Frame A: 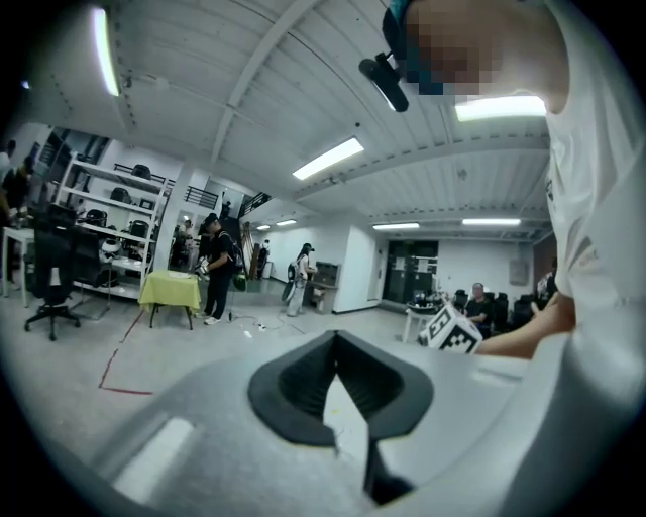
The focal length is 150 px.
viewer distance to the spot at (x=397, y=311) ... 5.27 m
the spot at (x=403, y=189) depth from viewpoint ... 2.99 m
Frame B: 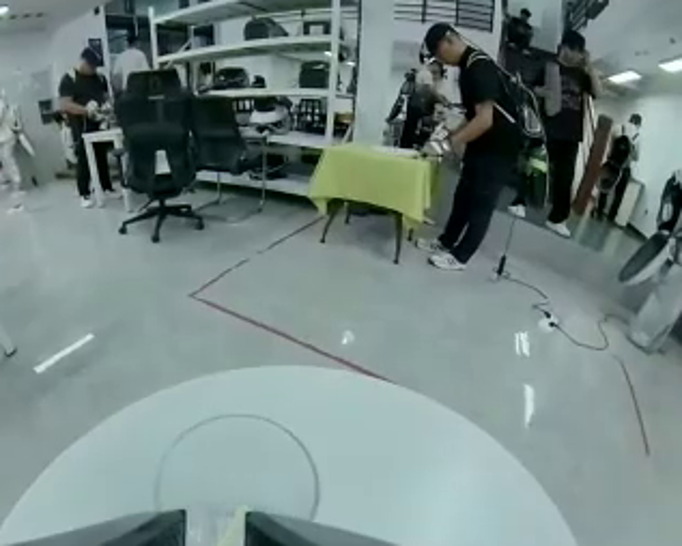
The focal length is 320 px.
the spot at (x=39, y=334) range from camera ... 1.23 m
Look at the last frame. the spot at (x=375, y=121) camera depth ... 3.46 m
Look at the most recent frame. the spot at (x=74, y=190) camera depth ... 3.76 m
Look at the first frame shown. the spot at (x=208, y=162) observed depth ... 2.46 m
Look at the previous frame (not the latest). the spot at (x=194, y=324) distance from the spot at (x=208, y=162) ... 3.22 m
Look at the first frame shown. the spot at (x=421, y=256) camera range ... 5.12 m
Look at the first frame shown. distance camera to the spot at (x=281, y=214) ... 5.46 m
